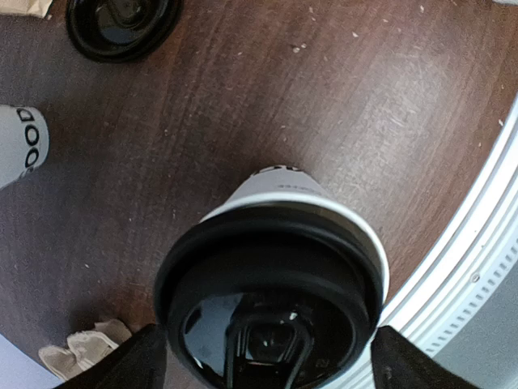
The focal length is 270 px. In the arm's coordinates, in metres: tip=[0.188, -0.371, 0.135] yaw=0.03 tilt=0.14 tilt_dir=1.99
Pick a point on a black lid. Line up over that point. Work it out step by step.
Black lid: at (266, 284)
Going straight down, the gripper lands at: (269, 343)
Offset right in the picture: about 0.000 m
Offset up in the picture: about 0.034 m
Picture right, in the arm's axes = (cos(yaw), sin(yaw)) = (cos(0.03), sin(0.03)) = (1.000, 0.030)
Picture up, in the arm's axes = (-sin(yaw), cos(yaw)) = (-0.030, 1.000)
Move = offset right * picture right + offset up * picture up = 0.000 * (1.000, 0.030) + 0.034 * (-0.030, 1.000) = (-0.001, 0.034) m
Goal = tip + move = (0.188, -0.371) + (-0.001, 0.034) = (0.187, -0.337) m
Distance to move = sqrt((-0.001)^2 + 0.034^2) = 0.034 m
Lined up already (within 0.02 m)? 0.034 >= 0.02, so no
